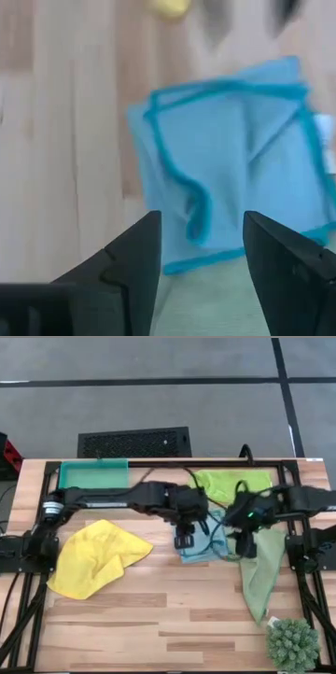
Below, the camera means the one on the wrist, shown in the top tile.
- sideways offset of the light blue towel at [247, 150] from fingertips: 6 cm right
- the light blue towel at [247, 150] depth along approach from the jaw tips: 19 cm
